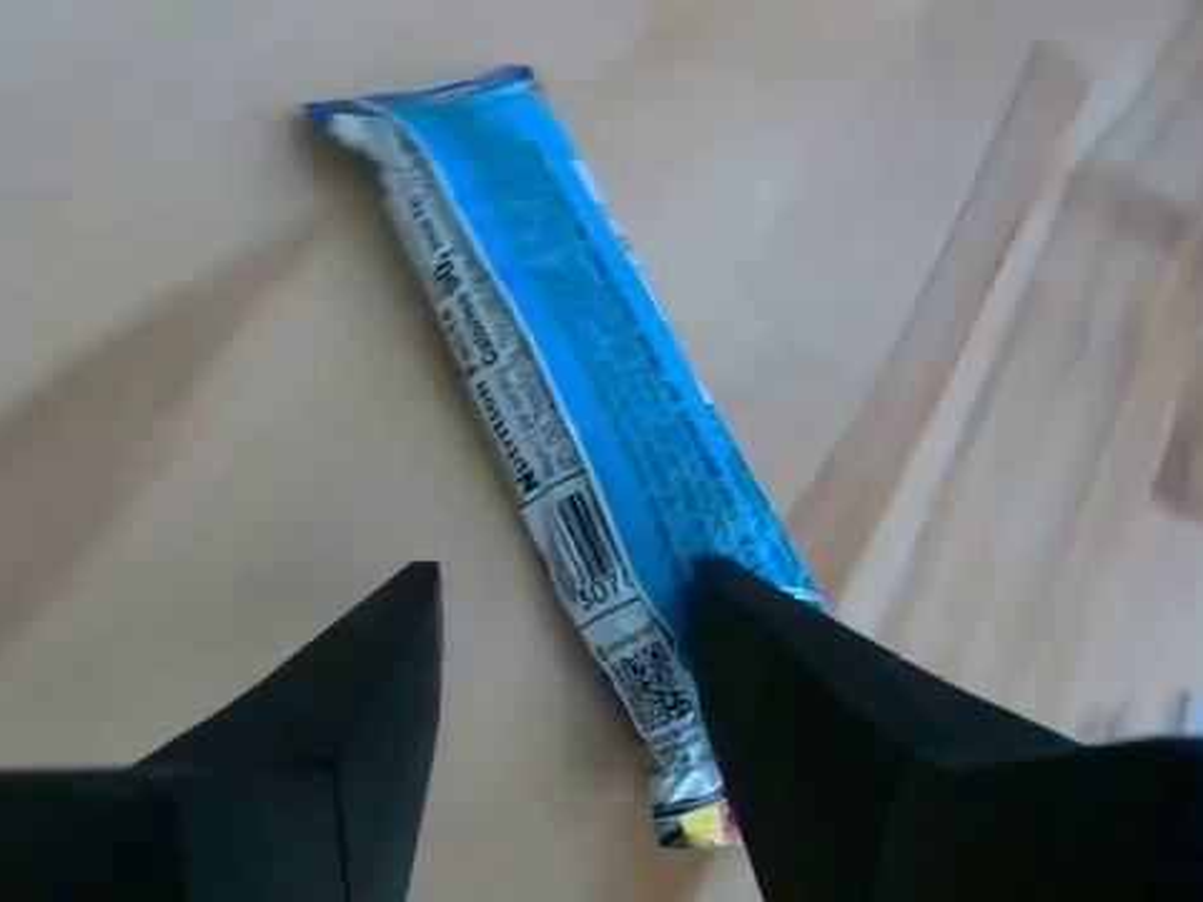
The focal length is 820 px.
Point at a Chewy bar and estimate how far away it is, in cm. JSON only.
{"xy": [637, 492], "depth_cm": 10.6}
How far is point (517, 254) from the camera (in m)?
0.108
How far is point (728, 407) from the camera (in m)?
0.125
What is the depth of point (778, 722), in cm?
7.7
